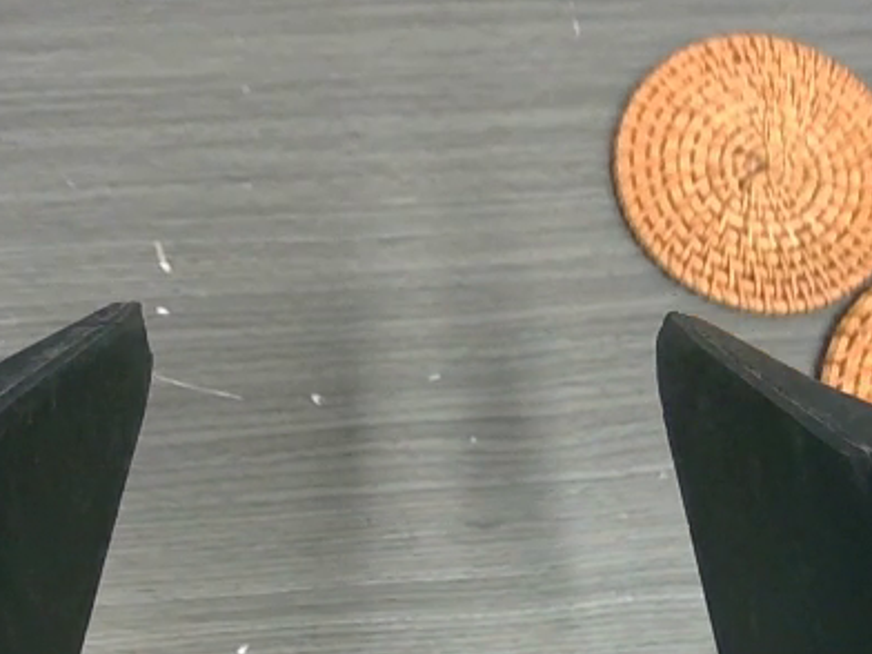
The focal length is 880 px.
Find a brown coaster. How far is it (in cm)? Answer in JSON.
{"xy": [761, 174], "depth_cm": 28.6}
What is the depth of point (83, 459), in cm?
11.8
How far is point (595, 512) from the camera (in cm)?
25.9
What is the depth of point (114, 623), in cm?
24.6
